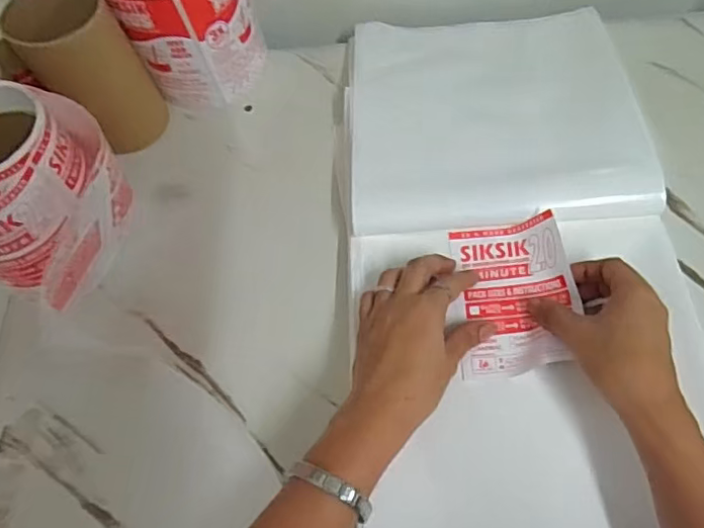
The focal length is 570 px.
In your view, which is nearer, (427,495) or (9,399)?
(427,495)

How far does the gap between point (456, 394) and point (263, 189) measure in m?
0.28

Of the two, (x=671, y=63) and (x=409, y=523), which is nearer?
(x=409, y=523)

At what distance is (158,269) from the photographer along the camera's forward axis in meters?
0.53

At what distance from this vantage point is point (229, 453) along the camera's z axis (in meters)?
0.41

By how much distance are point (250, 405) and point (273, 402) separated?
17 mm

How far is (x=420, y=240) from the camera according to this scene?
0.47m

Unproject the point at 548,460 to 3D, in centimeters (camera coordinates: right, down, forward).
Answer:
(13.6, 13.6, 37.4)

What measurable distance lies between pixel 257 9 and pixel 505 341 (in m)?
0.42

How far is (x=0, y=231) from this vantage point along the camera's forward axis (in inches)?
16.71

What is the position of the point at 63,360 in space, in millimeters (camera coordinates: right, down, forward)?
(-223, 77, 487)

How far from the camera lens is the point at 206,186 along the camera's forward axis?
1.890ft

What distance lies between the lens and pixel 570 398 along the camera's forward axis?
389mm

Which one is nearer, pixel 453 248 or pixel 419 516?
pixel 419 516

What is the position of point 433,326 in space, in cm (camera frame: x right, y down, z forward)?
(5.6, 4.2, 37.8)

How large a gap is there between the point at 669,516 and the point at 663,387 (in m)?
0.07

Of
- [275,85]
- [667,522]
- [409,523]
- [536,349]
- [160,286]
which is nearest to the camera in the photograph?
[667,522]

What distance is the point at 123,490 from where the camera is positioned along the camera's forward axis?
0.43 metres

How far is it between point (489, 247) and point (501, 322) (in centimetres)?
6.5

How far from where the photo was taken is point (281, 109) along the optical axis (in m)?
0.59

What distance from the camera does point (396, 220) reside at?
18.62 inches

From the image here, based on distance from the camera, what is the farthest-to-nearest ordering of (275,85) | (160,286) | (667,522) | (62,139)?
1. (275,85)
2. (160,286)
3. (62,139)
4. (667,522)

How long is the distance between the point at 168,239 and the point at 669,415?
0.44 meters
